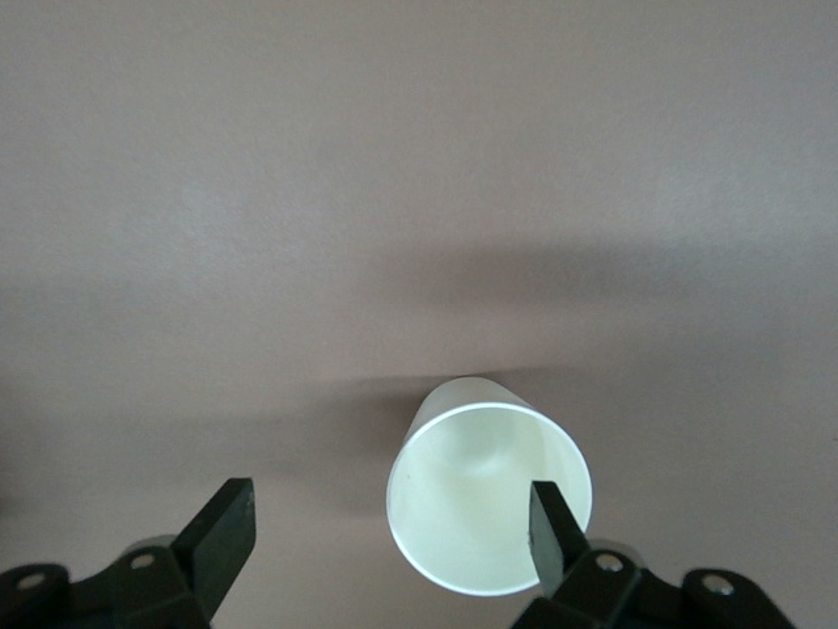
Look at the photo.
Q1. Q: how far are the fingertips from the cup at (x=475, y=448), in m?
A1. roughly 0.110 meters

